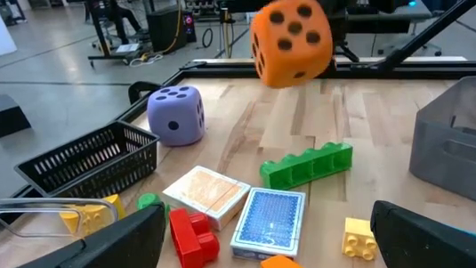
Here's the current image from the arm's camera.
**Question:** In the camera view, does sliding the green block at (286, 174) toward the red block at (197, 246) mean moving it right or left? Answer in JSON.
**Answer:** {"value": "left"}

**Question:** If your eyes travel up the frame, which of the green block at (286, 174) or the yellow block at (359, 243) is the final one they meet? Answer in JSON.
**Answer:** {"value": "the green block"}

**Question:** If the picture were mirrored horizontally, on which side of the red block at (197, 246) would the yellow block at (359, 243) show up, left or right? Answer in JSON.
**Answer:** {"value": "left"}

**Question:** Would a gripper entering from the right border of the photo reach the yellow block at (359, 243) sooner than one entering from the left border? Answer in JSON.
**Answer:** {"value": "yes"}

